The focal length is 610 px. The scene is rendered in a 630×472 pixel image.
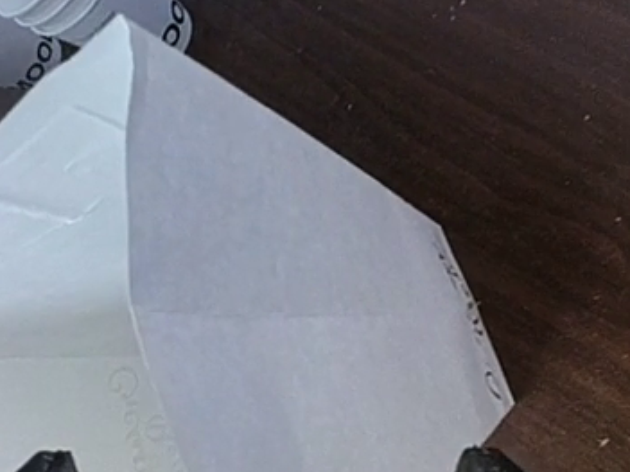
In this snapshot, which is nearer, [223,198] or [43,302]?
[223,198]

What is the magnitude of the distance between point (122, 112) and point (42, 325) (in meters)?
0.162

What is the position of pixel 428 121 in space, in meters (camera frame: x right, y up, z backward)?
(0.070, 0.069, -0.363)

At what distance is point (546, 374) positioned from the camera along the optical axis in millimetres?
313

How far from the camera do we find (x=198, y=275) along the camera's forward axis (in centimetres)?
11.5

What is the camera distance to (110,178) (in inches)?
6.34

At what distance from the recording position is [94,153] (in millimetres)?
147

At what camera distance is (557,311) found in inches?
12.45

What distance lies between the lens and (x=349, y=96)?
388 millimetres

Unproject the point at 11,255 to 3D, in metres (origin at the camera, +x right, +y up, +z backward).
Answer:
(-0.099, -0.008, -0.184)

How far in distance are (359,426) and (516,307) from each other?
201mm

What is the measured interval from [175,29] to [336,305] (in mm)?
341

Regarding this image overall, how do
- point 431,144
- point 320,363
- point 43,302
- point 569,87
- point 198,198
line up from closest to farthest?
point 198,198 < point 320,363 < point 43,302 < point 569,87 < point 431,144

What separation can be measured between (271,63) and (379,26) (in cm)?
8.3

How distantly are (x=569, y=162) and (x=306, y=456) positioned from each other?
0.261 meters

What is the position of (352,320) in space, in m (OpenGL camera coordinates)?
(0.011, -0.024, -0.172)

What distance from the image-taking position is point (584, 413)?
0.301m

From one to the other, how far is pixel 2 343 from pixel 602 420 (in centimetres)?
30.6

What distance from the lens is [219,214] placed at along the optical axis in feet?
0.421

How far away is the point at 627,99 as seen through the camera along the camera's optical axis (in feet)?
1.024

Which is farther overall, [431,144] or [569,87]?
[431,144]

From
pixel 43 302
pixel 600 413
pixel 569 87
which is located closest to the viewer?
pixel 43 302

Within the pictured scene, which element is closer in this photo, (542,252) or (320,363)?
(320,363)
